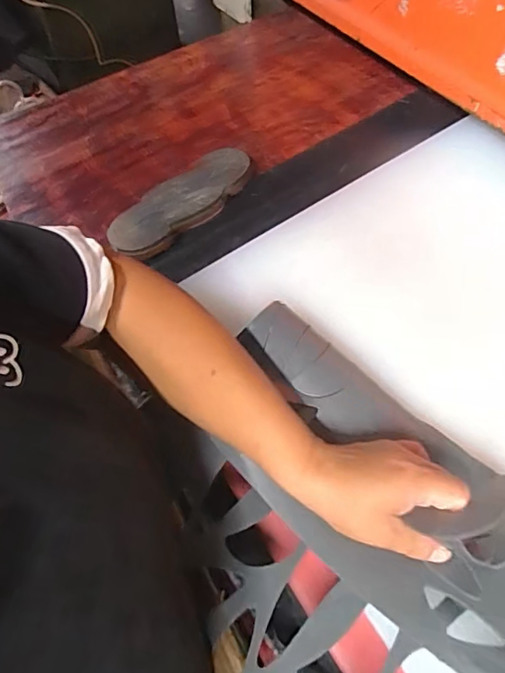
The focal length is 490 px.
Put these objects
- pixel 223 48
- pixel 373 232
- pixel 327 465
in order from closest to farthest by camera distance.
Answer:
pixel 327 465 → pixel 373 232 → pixel 223 48

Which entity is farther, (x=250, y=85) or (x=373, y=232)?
(x=250, y=85)

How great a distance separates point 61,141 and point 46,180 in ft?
0.28

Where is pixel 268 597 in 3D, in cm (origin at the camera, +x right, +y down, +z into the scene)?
(1.1, 17.8, 38.3)

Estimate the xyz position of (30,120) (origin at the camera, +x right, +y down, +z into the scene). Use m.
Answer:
(-0.373, -0.366, 0.760)

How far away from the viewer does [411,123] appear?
66.2cm

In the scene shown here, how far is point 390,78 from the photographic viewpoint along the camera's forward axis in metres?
0.74

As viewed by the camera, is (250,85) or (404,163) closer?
(404,163)

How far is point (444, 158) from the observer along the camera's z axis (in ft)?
1.95

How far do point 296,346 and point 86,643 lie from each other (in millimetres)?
267

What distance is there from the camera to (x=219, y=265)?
21.66 inches

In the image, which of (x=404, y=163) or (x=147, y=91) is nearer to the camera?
(x=404, y=163)

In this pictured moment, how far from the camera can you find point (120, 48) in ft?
5.55

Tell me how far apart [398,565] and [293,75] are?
727mm

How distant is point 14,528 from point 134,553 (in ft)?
0.21

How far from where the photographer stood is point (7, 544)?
21.6 centimetres

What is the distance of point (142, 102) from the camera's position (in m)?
0.76

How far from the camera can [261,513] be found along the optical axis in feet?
1.36

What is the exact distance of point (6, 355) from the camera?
0.25 m

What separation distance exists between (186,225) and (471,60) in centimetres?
41.3

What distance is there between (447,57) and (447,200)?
0.663 feet

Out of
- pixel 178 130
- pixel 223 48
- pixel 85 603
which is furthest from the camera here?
pixel 223 48

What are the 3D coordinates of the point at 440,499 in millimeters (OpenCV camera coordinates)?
(123, 101, 345)
